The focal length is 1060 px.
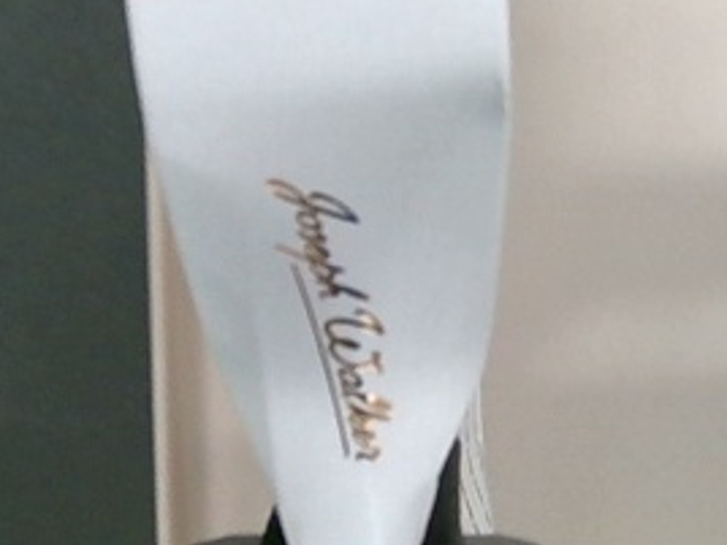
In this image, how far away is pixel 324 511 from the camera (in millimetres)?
130

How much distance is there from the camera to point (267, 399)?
5.01 inches

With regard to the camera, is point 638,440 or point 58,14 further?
point 638,440

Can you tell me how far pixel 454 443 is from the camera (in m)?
0.133

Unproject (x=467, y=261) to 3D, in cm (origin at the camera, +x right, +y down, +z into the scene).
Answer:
(1.2, -0.1, 12.4)

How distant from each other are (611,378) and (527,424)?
22 millimetres

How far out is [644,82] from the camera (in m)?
0.229

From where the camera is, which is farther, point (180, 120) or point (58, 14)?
point (58, 14)

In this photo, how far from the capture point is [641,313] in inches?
9.59

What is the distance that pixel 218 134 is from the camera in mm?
118

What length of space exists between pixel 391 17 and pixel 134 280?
0.458 ft

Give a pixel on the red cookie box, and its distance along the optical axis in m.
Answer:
(324, 207), 0.120 m

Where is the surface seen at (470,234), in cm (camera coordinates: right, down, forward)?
(1.3, -0.5, 12.3)

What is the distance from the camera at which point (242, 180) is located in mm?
119

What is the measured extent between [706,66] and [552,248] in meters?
0.054

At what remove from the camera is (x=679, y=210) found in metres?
0.237

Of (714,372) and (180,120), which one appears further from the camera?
(714,372)

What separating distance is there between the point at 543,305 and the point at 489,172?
0.413ft
